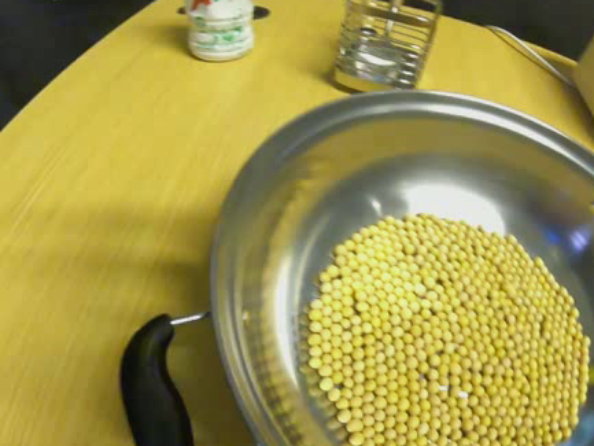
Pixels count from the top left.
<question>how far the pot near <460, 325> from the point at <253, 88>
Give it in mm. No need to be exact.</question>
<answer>277</answer>
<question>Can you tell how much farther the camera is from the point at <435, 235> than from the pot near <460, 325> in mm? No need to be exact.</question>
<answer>36</answer>
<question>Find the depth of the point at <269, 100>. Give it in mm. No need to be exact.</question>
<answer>360</answer>
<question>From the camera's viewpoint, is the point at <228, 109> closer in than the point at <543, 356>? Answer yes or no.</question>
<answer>No.</answer>
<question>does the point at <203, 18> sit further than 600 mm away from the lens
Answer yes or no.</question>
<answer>No.</answer>
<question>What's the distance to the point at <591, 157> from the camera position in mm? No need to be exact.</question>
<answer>250</answer>
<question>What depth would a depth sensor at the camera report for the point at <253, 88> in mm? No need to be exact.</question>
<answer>372</answer>
